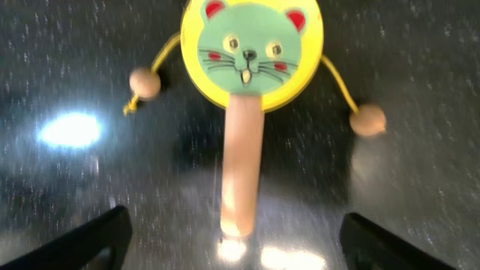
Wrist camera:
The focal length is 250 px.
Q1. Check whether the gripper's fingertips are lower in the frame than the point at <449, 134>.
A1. Yep.

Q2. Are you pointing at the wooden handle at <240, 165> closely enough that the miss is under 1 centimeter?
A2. nope

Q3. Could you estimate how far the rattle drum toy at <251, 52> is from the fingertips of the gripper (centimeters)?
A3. Looks like 6.2 centimeters.

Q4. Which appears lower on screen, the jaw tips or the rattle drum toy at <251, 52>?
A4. The jaw tips are lower in the picture.

